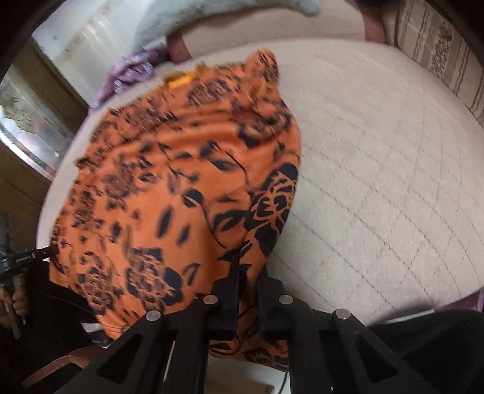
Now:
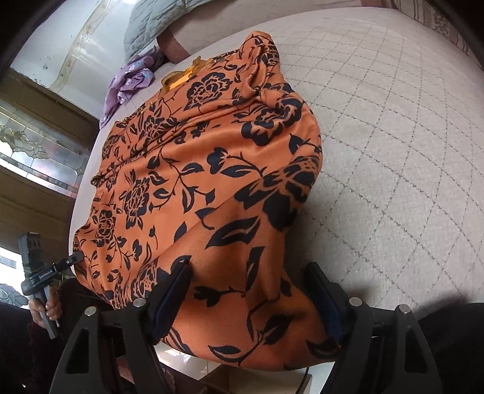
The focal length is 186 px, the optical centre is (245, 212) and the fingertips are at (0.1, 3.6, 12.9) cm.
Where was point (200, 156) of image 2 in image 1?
[193, 146]
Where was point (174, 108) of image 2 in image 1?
[173, 105]
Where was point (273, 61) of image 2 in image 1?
[272, 79]
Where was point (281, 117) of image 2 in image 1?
[272, 126]
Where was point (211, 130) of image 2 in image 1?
[208, 127]
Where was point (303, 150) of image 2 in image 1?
[287, 158]
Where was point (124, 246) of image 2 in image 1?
[102, 227]
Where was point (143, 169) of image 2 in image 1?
[133, 153]
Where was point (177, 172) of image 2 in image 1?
[166, 158]
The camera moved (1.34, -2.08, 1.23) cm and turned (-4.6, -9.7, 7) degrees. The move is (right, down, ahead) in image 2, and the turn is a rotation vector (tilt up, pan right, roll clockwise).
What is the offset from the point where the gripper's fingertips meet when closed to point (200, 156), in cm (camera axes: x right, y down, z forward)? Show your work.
Same point in image 1: (193, 146)
Lens distortion: too large to triangulate
Depth ≈ 17.5 cm
Right of the camera ≈ -4.5 cm
Down from the camera ≈ -5.5 cm
From the fingertips = (right, down, depth) - fingertips = (-4.5, -5.5, 17.5) - (0.1, 3.6, 12.9) = (-4.6, -9.1, 4.6) cm
Between the fingers? no
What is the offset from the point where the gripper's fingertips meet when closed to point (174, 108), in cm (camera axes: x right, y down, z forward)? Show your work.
Same point in image 1: (173, 105)
Lens distortion: too large to triangulate
Depth ≈ 23.6 cm
Right of the camera ≈ -10.9 cm
Down from the camera ≈ -15.6 cm
From the fingertips = (right, down, depth) - fingertips = (-10.9, -15.6, 23.6) - (0.1, 3.6, 12.9) = (-11.0, -19.2, 10.7) cm
Between the fingers? no
